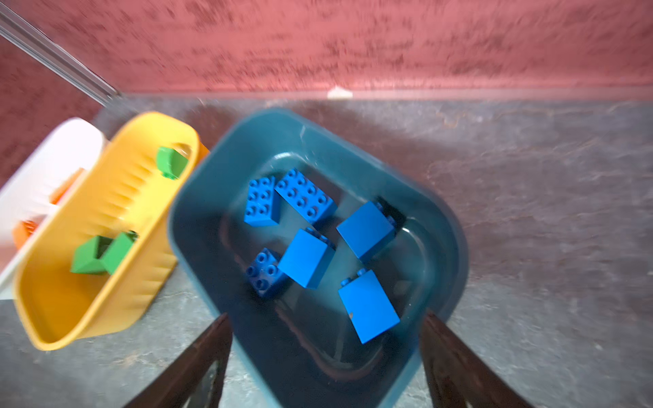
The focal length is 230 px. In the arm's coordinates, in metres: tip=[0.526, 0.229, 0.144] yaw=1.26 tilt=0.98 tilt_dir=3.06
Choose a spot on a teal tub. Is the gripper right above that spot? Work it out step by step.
Teal tub: at (190, 219)
Spot straight below the gripper: (359, 326)
Gap right in the image ≈ -0.166 m
Gap up in the image ≈ 0.094 m
Image right, in the arm's axes = (cos(yaw), sin(yaw)) = (cos(1.26), sin(1.26)) = (0.306, 0.952)
Image up, in the arm's axes = (-sin(yaw), cos(yaw)) = (-0.952, 0.306)
Move = gap right × image right + gap up × image up = -0.166 × (0.306, 0.952) + 0.094 × (-0.952, 0.306) = (-0.140, -0.129) m
Goal = tip + move = (0.526, 0.229) + (-0.140, -0.129) = (0.386, 0.100) m
Distance to move = √((-0.140)² + (-0.129)²) = 0.190 m
Lined up (within 0.02 m)? 0.190 ≥ 0.02, so no
